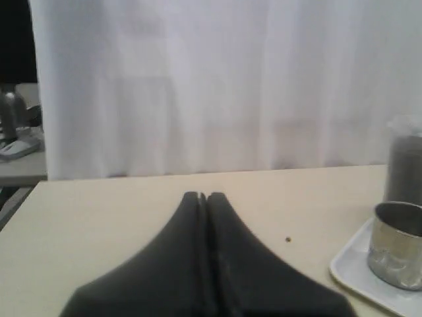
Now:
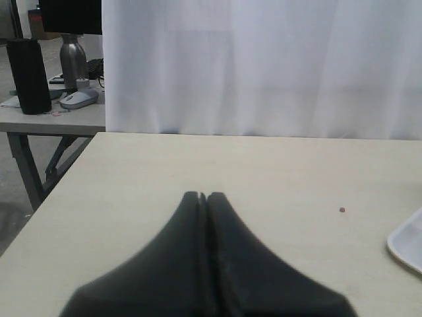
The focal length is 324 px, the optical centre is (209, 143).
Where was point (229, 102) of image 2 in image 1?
[176, 142]
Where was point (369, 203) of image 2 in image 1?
[312, 231]
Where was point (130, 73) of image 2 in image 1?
[72, 120]
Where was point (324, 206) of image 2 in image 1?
[271, 238]
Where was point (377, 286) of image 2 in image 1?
hidden
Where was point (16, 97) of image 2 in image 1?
out of view
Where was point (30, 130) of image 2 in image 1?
out of view
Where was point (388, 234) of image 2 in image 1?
[330, 259]
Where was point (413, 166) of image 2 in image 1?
[348, 191]
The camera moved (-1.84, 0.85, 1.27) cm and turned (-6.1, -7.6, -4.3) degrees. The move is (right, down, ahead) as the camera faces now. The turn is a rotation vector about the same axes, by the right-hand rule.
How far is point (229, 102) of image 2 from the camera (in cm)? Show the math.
Same point in image 1: (176, 142)
Lens distortion: small
Corrected for the turn = (176, 142) rotated by (6.1, 7.6, 4.3) degrees = (220, 107)
Parallax in x = 220 − 229 = -9 px, too small to triangulate
Estimated depth ≈ 67.2 cm
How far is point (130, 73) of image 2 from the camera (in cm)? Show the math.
Same point in image 1: (72, 120)
Lens distortion: small
Corrected for the turn = (72, 120) rotated by (6.1, 7.6, 4.3) degrees = (122, 78)
Parallax in x = 122 − 130 = -8 px, too small to triangulate
Estimated depth ≈ 64.1 cm
